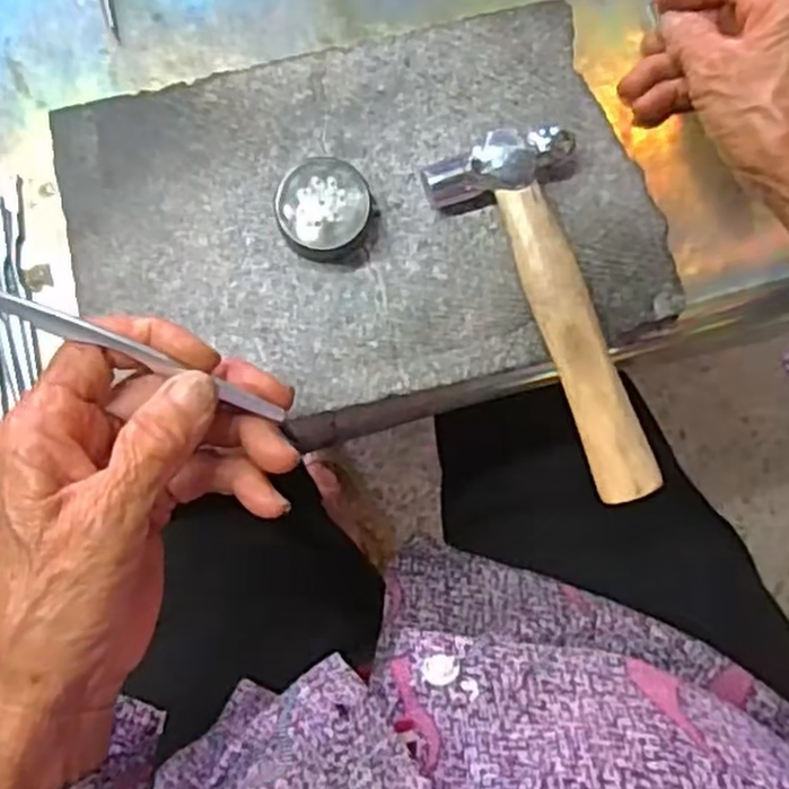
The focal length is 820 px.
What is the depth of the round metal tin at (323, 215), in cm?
33.2
